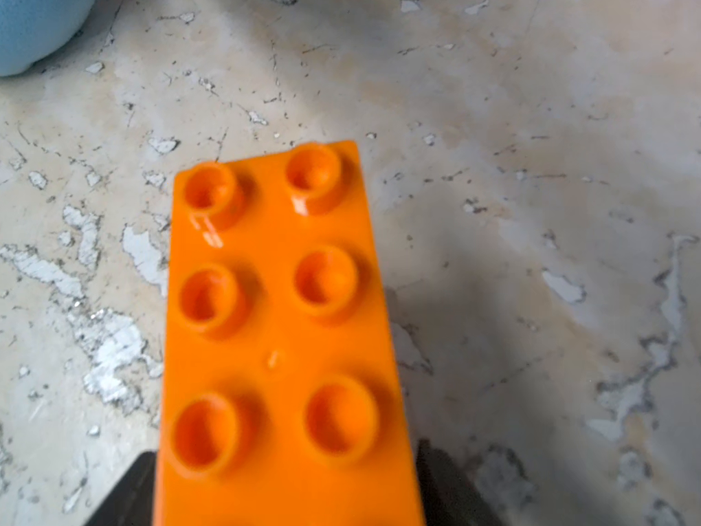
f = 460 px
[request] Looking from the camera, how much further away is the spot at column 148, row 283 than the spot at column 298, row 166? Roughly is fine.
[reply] 65 mm
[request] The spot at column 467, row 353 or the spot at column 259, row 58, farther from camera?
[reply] The spot at column 259, row 58
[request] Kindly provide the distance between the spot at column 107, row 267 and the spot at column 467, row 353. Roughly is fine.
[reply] 112 mm
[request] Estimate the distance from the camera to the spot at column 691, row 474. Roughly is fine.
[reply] 119 mm
